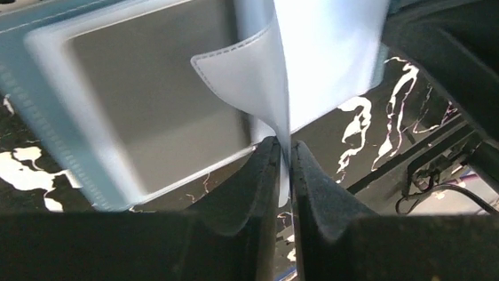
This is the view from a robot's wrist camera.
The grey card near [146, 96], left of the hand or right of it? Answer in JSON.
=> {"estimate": "left"}
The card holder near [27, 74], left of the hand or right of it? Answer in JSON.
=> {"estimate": "left"}
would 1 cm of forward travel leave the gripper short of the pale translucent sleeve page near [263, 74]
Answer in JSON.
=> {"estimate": true}
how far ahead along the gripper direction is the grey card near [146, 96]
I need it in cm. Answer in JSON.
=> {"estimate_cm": 0.7}
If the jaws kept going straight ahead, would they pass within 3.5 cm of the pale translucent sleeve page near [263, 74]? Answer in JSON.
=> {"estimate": true}
